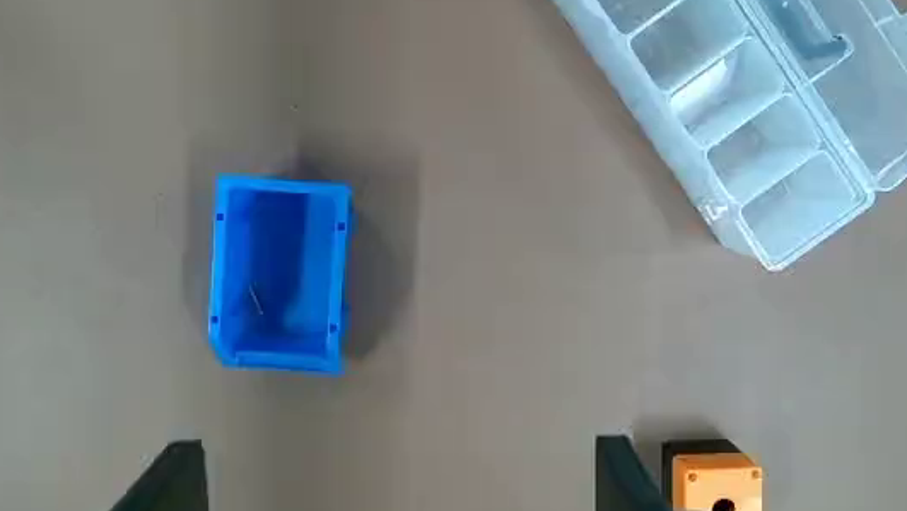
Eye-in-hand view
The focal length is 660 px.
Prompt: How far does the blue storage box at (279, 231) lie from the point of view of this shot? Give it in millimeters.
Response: 637 mm.

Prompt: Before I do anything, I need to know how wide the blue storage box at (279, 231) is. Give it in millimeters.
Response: 112 mm.

